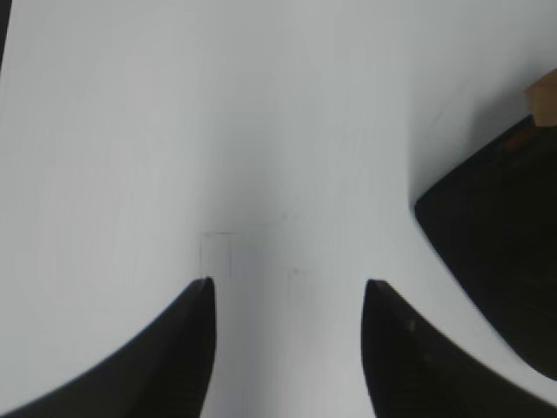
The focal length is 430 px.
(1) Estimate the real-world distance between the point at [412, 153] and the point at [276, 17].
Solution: Around 17.6 cm.
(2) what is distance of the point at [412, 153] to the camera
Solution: Its depth is about 35.8 cm.
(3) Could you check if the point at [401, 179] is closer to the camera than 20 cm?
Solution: no
